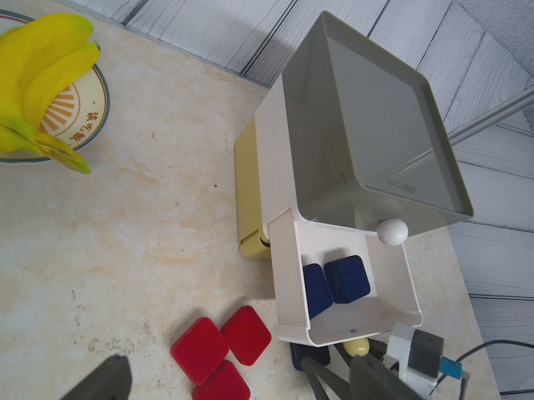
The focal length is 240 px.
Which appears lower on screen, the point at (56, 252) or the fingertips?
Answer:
The fingertips
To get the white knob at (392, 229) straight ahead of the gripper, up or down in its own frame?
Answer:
Down
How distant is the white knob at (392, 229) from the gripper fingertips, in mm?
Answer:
Roughly 232 mm
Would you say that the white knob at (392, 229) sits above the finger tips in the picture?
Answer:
Yes
